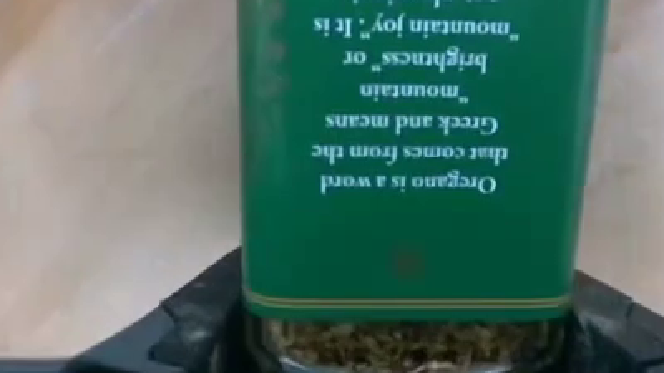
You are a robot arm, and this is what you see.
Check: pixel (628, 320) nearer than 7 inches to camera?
Yes.
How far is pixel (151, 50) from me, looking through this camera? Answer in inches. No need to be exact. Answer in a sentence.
In this image, the depth of pixel (151, 50) is roughly 4 inches.
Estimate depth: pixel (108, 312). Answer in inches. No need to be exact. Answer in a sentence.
Pixel (108, 312) lies at roughly 5 inches from the camera.
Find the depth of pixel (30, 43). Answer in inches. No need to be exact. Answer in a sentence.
In this image, the depth of pixel (30, 43) is roughly 4 inches.
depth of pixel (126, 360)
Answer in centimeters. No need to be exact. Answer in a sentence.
Pixel (126, 360) sits 6 centimeters from the camera.
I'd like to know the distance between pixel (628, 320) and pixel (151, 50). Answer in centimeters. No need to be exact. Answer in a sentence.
The distance from pixel (628, 320) to pixel (151, 50) is 10 centimeters.
